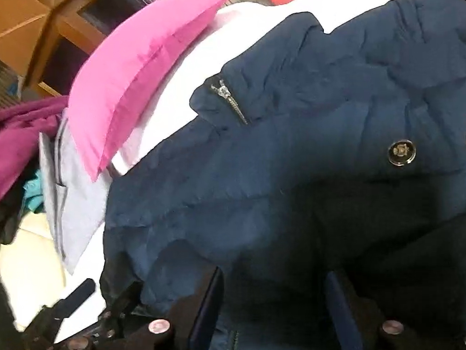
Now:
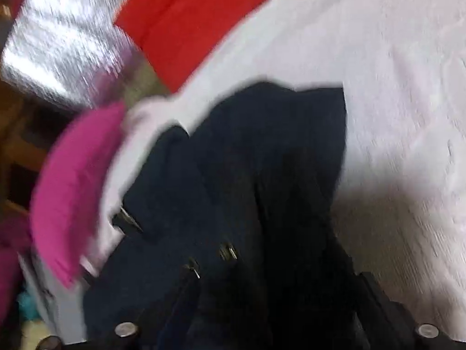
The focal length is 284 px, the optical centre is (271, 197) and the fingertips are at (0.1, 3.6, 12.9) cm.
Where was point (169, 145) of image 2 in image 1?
[308, 29]
